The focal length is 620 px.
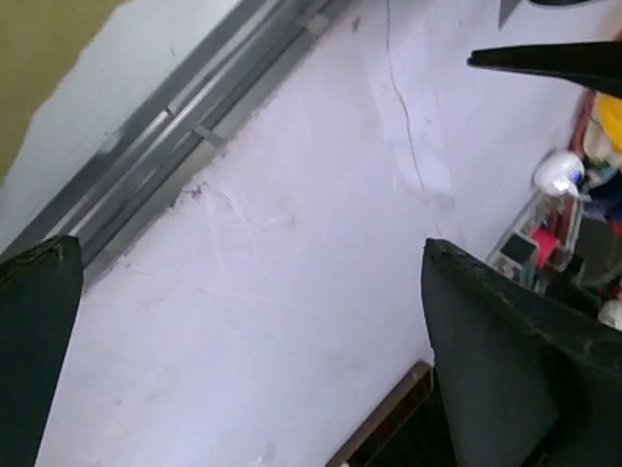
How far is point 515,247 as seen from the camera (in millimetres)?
718

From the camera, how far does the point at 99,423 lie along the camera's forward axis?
0.948 feet

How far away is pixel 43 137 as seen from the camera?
0.598 ft

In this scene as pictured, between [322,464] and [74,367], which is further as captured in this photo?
[322,464]

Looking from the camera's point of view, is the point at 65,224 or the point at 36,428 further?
the point at 65,224

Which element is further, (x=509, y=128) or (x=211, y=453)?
(x=509, y=128)

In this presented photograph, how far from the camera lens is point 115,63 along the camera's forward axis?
187 mm

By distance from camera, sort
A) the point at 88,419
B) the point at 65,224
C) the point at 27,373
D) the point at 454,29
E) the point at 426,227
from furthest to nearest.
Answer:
1. the point at 426,227
2. the point at 454,29
3. the point at 88,419
4. the point at 65,224
5. the point at 27,373

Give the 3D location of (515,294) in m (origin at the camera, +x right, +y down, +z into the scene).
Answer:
(0.035, 0.010, 0.108)

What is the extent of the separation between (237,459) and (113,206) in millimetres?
295

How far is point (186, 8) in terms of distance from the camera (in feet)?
0.643

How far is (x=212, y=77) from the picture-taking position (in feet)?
0.733

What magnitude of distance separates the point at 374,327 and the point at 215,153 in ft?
1.057

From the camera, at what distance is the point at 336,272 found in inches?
15.92

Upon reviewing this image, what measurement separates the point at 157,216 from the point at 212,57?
6.5 centimetres

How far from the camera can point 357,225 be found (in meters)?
0.388

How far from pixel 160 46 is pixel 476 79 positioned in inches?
10.44

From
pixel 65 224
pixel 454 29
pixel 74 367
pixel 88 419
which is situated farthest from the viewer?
pixel 454 29

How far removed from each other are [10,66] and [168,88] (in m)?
0.065

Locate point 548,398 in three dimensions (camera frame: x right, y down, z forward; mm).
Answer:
(31, 22, 85)

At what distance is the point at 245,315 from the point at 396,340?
0.298 m

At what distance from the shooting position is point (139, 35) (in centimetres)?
18.7

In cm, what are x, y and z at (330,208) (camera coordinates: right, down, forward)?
(1.1, -1.4, 34.6)
